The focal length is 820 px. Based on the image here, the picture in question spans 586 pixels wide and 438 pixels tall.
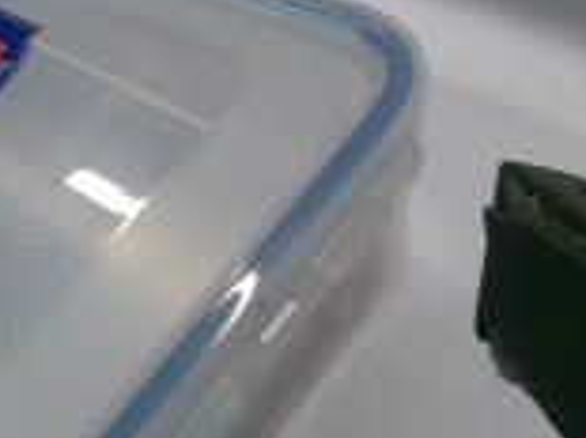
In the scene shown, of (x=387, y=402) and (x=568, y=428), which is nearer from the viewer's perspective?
(x=568, y=428)

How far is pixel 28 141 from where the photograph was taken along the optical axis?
0.524ft

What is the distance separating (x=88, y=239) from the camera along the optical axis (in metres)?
0.15

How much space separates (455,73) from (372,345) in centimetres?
8.6

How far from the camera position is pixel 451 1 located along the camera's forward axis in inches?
10.18

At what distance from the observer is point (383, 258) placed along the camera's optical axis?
21.5cm

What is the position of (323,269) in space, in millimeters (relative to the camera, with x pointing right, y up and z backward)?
(5, -9, -149)

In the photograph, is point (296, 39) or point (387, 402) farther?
point (387, 402)

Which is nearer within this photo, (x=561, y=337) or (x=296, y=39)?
(x=561, y=337)

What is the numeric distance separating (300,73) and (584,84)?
104mm

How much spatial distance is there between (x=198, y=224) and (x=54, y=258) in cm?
2.7

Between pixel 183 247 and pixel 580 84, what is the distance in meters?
0.14

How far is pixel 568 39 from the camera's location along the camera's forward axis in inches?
9.59

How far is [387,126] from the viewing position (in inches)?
6.07

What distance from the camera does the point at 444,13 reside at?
25.7 cm

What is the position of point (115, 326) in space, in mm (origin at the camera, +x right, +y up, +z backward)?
(-30, -18, -138)

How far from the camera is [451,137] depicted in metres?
0.23

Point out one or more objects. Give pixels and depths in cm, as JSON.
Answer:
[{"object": "lid", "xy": [81, 168], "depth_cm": 15.5}]
